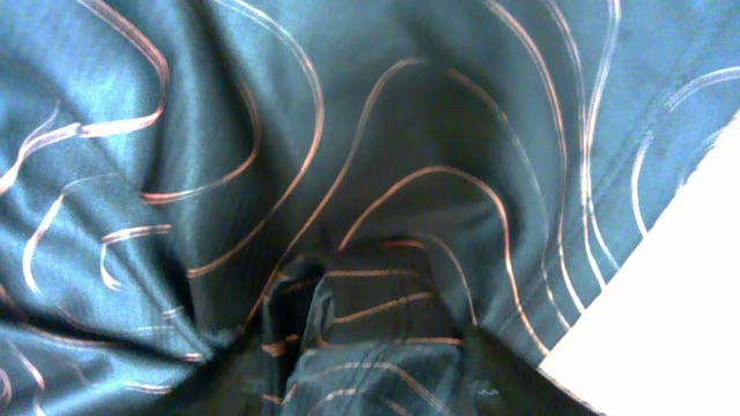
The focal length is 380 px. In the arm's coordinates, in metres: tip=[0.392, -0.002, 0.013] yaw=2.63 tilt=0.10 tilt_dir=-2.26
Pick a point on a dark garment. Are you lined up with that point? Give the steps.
Dark garment: at (327, 184)
Spot straight below the gripper: (365, 344)
Gap right in the image: about -0.010 m
Gap up in the image: about 0.037 m
Image right, in the arm's axes = (cos(yaw), sin(yaw)) = (cos(2.63), sin(2.63)) = (-0.872, 0.490)
Image up, in the arm's axes = (-sin(yaw), cos(yaw)) = (-0.490, -0.872)
Move = gap right * image right + gap up * image up = -0.010 * (-0.872, 0.490) + 0.037 * (-0.490, -0.872) = (-0.009, -0.037) m
Goal = tip + move = (0.392, -0.002) + (-0.009, -0.037) = (0.383, -0.039) m
Distance to move = sqrt((-0.009)^2 + (-0.037)^2) = 0.038 m
Lined up (within 0.02 m)? 0.038 >= 0.02, so no
